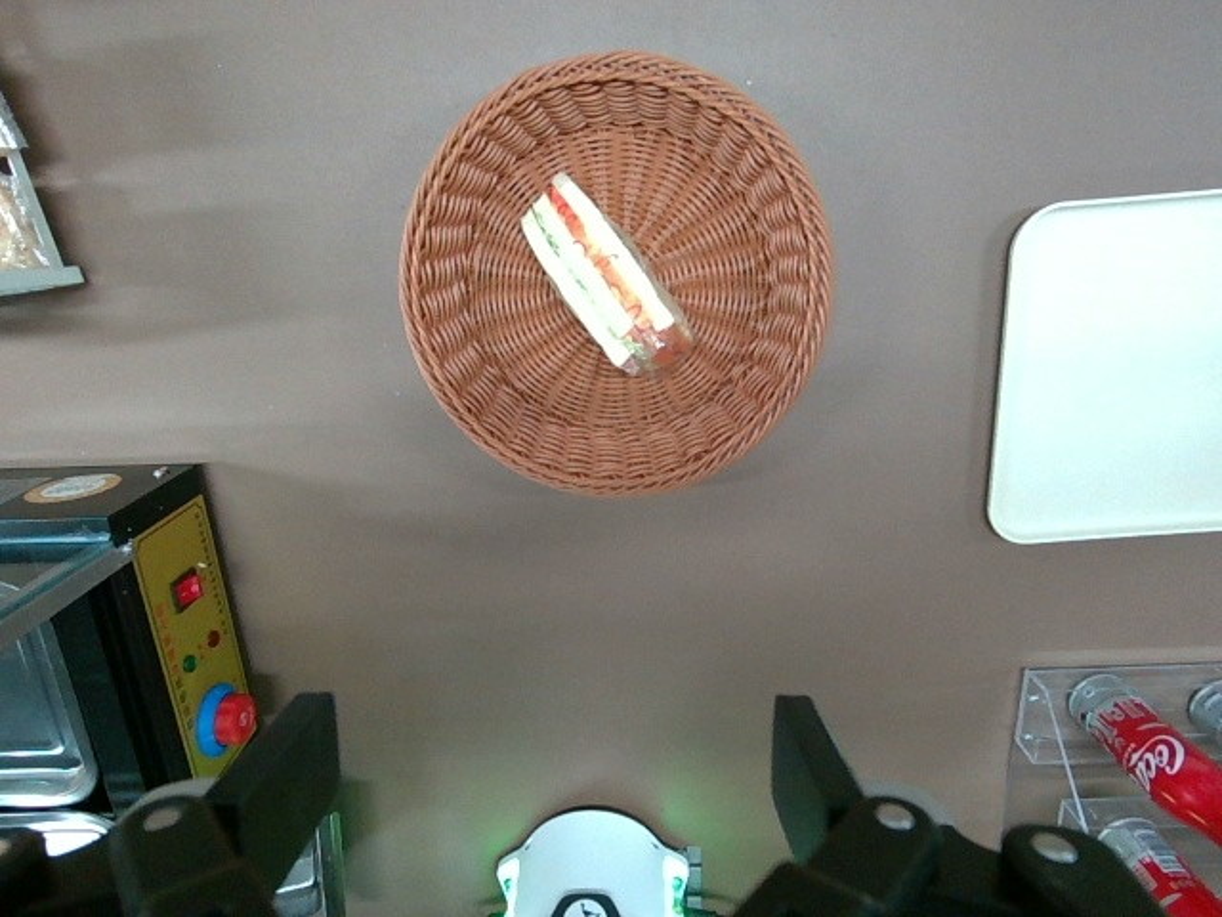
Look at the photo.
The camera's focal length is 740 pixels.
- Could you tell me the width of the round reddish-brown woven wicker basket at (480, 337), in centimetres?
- 29.1 cm
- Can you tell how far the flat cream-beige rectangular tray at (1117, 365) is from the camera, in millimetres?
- 566 mm
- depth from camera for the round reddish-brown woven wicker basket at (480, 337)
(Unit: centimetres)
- 55.8 cm
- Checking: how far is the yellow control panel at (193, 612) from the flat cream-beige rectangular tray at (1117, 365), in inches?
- 29.4 in
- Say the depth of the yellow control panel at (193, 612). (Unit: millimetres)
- 582 mm
